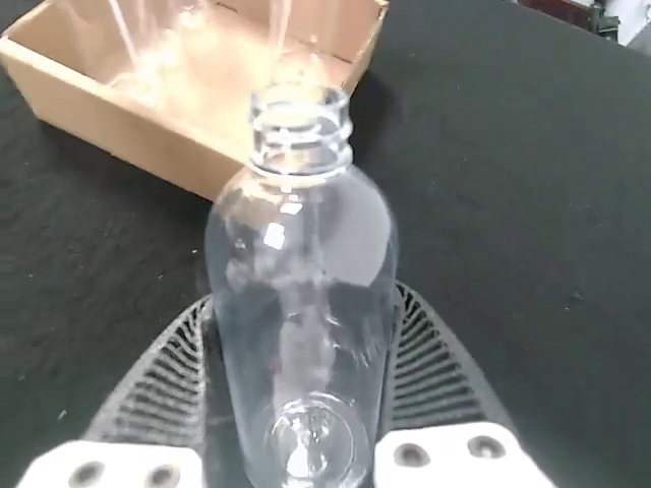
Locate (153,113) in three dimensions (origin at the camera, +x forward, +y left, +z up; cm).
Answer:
(21.5, 7.7, 5.8)

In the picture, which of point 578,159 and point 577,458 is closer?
point 577,458

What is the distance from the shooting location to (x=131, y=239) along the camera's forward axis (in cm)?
23.9

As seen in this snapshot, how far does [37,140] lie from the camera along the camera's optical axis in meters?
0.260

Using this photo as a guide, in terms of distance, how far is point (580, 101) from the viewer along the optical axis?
1.054ft

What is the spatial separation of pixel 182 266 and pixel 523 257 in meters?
0.185

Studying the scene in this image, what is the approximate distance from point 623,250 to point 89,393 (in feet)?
0.957

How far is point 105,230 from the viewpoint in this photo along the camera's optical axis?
239 millimetres

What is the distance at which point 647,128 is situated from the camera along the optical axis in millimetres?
317

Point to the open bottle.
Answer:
(300, 255)

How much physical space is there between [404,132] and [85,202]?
7.42 inches

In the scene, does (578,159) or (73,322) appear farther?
(578,159)

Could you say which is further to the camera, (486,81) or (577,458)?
(486,81)

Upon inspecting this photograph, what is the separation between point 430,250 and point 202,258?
0.123 meters

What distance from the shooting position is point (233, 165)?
0.707 feet

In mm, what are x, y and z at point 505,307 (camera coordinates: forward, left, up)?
(244, -98, -37)

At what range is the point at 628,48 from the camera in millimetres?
356

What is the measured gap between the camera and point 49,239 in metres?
0.234
